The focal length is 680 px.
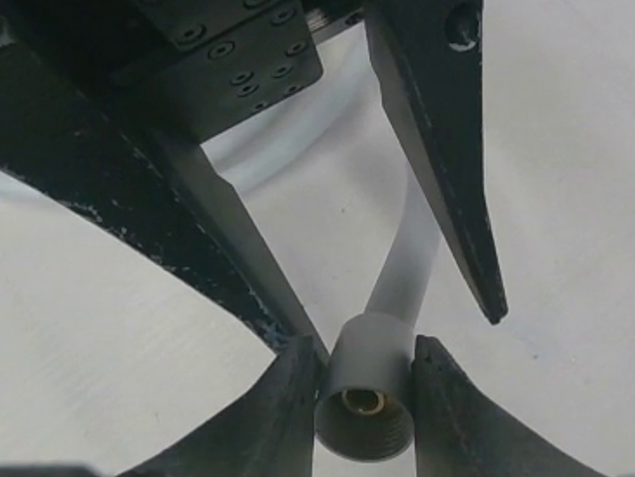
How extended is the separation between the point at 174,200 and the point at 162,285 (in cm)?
22.5

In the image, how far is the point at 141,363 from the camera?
1.128 ft

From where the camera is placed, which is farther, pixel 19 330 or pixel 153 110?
pixel 19 330

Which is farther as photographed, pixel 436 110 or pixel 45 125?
pixel 436 110

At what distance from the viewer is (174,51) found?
0.148 m

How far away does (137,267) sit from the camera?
0.358 meters

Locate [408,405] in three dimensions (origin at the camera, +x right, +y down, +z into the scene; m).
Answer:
(0.020, 0.036, 0.145)

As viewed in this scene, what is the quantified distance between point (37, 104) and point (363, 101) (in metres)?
0.274

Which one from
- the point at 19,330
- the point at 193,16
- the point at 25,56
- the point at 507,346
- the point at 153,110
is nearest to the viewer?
the point at 25,56

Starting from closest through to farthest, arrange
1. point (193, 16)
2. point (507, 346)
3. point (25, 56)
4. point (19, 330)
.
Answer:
point (25, 56) → point (193, 16) → point (507, 346) → point (19, 330)

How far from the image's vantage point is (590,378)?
1.049 feet

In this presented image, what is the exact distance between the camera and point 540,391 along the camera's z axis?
320mm

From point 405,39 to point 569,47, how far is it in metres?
0.280

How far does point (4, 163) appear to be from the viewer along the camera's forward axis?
0.388 feet

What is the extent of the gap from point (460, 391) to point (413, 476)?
0.229 meters

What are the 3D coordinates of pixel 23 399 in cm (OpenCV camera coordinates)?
(-14.6, 8.1, 34.5)

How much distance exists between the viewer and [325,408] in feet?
0.494

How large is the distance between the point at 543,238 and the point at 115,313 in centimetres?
22.3

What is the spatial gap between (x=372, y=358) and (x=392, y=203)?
8.39 inches

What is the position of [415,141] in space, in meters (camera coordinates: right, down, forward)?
(0.023, -0.022, 0.154)

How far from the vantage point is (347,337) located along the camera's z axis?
156 millimetres

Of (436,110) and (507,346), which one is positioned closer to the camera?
(436,110)

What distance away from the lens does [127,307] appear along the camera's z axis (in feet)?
1.157
